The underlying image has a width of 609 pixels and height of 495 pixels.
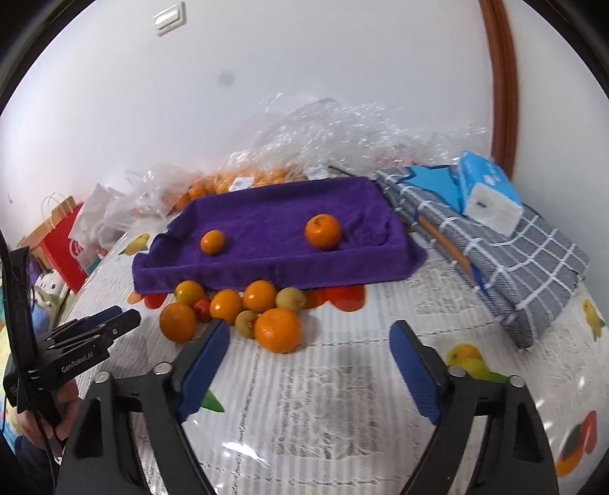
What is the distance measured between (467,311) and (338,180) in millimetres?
289

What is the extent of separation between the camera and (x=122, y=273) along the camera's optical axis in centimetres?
31.9

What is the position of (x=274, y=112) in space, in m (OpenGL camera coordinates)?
(-0.078, 0.334, -0.454)

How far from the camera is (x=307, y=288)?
244mm

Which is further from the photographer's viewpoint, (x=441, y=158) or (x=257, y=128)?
(x=257, y=128)

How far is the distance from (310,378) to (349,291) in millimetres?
100

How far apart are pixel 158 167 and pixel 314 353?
1.487 feet

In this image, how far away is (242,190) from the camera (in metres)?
0.401

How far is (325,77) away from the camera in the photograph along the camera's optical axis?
399mm

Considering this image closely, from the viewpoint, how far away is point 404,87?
0.392 m

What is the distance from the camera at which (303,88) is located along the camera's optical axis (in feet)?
1.375

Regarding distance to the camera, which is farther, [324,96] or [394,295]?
[324,96]

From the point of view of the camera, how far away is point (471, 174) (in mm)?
259

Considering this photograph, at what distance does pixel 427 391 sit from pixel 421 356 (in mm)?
15

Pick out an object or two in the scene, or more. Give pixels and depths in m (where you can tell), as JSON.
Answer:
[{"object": "folded checked cloth", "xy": [514, 258]}, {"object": "blue tissue pack", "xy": [487, 190], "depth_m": 0.229}, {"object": "large orange", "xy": [278, 329], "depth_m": 0.182}, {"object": "red paper bag", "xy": [64, 244]}, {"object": "purple towel", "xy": [266, 213], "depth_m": 0.385}]

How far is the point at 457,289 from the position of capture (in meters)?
0.215

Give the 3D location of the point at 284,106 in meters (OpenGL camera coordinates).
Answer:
(-0.055, 0.345, -0.446)

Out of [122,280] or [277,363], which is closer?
[277,363]
